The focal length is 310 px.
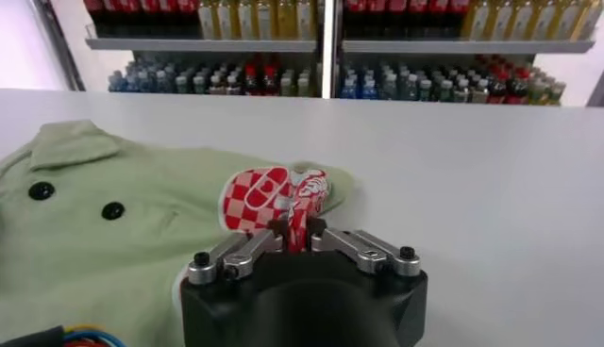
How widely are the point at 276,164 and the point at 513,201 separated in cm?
21.0

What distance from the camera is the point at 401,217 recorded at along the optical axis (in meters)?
0.246

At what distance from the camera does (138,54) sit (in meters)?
1.519

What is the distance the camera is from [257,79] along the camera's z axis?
1.274 meters

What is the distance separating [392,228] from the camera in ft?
0.770

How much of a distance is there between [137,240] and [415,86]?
122.5cm

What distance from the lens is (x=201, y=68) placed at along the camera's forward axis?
4.631 ft

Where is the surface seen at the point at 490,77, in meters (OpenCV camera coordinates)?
(0.728, -0.392, 1.225)

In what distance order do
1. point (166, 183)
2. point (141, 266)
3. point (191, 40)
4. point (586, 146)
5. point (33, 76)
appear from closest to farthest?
point (141, 266), point (166, 183), point (586, 146), point (191, 40), point (33, 76)

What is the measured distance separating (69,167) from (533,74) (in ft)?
5.292

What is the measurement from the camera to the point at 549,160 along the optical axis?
0.318 meters

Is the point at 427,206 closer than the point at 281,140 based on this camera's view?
Yes

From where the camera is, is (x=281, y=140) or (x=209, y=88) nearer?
(x=281, y=140)

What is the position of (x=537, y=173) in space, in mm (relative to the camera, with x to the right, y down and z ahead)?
(222, -3, 297)

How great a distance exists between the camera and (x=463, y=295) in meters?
0.188

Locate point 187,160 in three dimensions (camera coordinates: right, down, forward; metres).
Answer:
(-0.103, -0.014, 0.272)

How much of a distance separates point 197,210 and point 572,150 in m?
0.387

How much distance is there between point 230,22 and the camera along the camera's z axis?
115.3 centimetres

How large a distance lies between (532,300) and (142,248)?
9.63 inches

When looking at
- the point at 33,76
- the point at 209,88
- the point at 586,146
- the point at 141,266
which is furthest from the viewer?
the point at 33,76

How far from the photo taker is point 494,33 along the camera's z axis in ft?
3.635

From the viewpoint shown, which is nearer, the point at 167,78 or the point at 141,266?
the point at 141,266

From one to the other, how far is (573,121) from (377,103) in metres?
0.246
